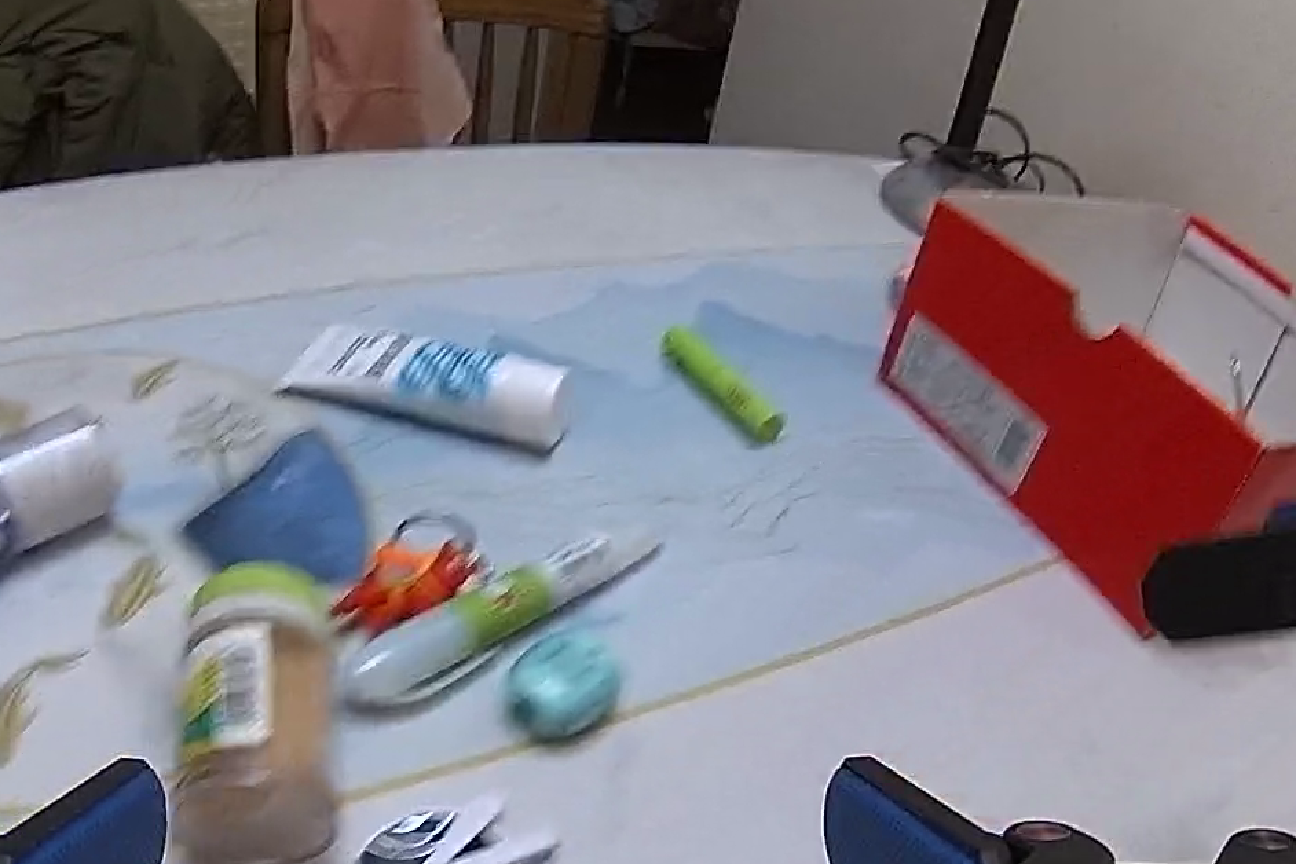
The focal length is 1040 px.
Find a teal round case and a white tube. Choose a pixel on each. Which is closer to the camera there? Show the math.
Teal round case: pixel (564, 687), depth ≈ 31.8 cm
White tube: pixel (434, 384), depth ≈ 43.3 cm
Depths: 31.8 < 43.3
Answer: teal round case
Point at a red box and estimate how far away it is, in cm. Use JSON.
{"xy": [1128, 418], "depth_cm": 38.6}
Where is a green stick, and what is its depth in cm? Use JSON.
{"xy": [722, 384], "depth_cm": 48.1}
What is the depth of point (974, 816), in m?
0.318
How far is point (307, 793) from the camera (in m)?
0.263
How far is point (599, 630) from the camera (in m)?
0.368
